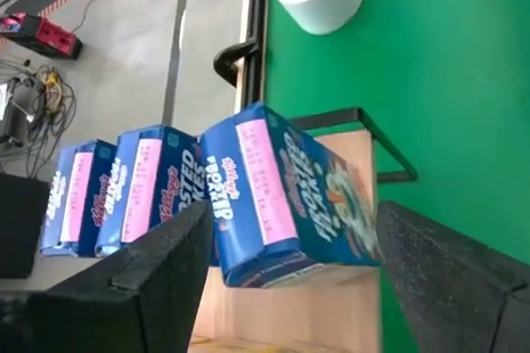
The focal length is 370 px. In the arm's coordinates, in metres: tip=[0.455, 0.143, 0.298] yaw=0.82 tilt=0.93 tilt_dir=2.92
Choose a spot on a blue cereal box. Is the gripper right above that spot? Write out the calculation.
Blue cereal box: pixel (78, 197)
Spot straight below the gripper: (454, 281)
Offset right in the image ≈ -0.159 m
Offset up in the image ≈ 0.037 m
Image right, in the arm's axes = (cos(yaw), sin(yaw)) = (cos(0.82), sin(0.82)) = (0.682, 0.731)
Image up, in the arm's axes = (-sin(yaw), cos(yaw)) = (-0.731, 0.682)
Move = offset right · image right + offset up · image up = -0.159 · (0.682, 0.731) + 0.037 · (-0.731, 0.682) = (-0.135, -0.091) m
New position = tip + move = (0.455, 0.143) + (-0.135, -0.091) = (0.320, 0.052) m
Distance to move = √((-0.135)² + (-0.091)²) = 0.163 m
Lined up (within 0.02 m)? 0.163 ≥ 0.02, so no
